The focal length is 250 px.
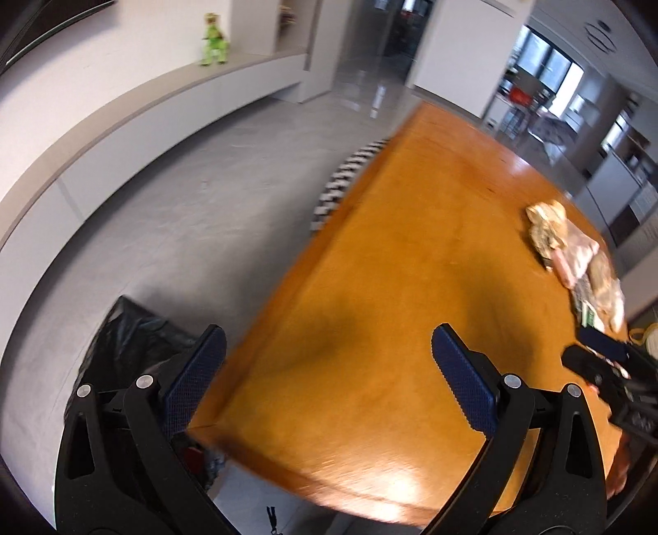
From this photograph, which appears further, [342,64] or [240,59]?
[342,64]

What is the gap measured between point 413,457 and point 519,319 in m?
0.188

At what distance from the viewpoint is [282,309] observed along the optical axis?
7.32 inches

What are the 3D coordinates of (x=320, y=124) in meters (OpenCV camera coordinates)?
(-0.047, -0.730, 1.176)

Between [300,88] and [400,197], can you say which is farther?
[300,88]

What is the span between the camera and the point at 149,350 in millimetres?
406

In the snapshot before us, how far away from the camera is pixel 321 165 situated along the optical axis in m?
0.987

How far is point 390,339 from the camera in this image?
18.8cm

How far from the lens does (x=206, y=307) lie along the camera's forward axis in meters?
0.609

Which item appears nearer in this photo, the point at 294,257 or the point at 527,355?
the point at 527,355

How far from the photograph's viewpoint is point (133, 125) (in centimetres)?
48.1

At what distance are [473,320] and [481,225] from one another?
143mm

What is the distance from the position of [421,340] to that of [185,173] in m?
1.004

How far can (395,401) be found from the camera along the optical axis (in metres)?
0.162

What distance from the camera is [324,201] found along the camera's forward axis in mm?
291

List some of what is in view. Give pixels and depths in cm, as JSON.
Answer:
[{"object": "black trash bag", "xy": [132, 342], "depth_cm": 38.0}, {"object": "grey floor", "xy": [185, 198], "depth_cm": 78.0}]

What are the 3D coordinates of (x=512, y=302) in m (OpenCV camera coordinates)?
(0.205, 0.042, 0.231)

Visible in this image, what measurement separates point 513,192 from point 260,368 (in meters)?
0.489
